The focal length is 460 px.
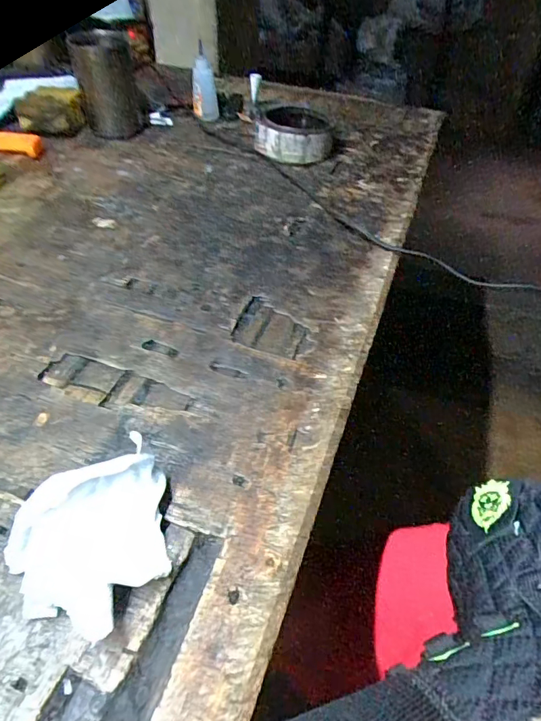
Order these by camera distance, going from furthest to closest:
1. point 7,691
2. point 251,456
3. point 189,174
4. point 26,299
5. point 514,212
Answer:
point 189,174, point 514,212, point 26,299, point 251,456, point 7,691

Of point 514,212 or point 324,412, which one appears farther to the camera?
point 514,212

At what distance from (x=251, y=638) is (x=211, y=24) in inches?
35.47

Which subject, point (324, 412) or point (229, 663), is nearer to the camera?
point (229, 663)

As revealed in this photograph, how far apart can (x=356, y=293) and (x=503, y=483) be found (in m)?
0.214

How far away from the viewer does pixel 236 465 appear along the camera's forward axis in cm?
29.3

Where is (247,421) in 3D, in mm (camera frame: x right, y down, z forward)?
(-16, 42, 317)

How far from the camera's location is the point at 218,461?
29.4 cm

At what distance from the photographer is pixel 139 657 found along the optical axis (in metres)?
0.219

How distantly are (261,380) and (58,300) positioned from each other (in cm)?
19.8

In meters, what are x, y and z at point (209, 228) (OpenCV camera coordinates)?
(-0.064, -0.140, 0.483)

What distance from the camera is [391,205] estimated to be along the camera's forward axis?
0.533 meters

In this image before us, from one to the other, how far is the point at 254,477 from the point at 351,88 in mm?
762

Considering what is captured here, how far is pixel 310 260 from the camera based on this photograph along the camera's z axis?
449mm

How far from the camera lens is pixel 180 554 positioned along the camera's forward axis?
254 mm

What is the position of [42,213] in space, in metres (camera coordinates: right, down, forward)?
(-0.247, -0.159, 0.492)

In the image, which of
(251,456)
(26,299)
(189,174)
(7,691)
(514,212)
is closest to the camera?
(7,691)

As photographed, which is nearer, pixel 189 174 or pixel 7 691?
pixel 7 691

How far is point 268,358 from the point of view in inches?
14.08

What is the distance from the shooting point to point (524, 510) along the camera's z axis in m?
0.242

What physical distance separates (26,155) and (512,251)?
1.920 ft

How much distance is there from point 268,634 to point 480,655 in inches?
4.07

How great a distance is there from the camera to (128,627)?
0.746 feet
